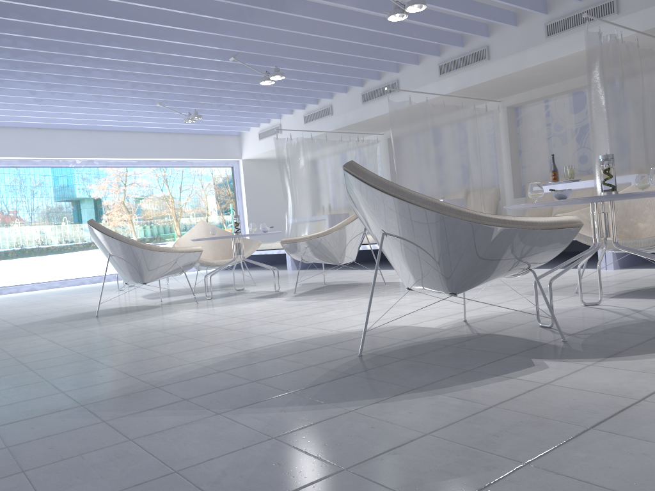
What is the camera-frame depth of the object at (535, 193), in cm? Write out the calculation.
Opposite edges: (535, 182), (535, 202)
Physical size parallel to the image plane: about 9.1 cm
Size in the image = 202 - 182 = 20 px
Focal length: about 570 px
Distance = focal length * physical size / size in the image = 570 * 9.1 / 20 = 259.4 cm
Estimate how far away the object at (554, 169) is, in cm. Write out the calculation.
Opposite edges: (553, 154), (555, 181)
Physical size parallel to the image plane: about 28.2 cm
Size in the image = sqrt((555 - 553)^2 + (181 - 154)^2) = 27 px
Distance = focal length * physical size / size in the image = 570 * 28.2 / 27 = 595.3 cm
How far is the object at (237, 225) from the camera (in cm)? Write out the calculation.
Opposite edges: (236, 214), (237, 234)
Physical size parallel to the image plane: about 18.1 cm
Size in the image = sqrt((237 - 236)^2 + (234 - 214)^2) = 20 px
Distance = focal length * physical size / size in the image = 570 * 18.1 / 20 = 515.9 cm
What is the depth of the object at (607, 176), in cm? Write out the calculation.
Opposite edges: (604, 154), (607, 192)
Physical size parallel to the image plane: about 17.0 cm
Size in the image = sqrt((607 - 604)^2 + (192 - 154)^2) = 38 px
Distance = focal length * physical size / size in the image = 570 * 17.0 / 38 = 255.0 cm
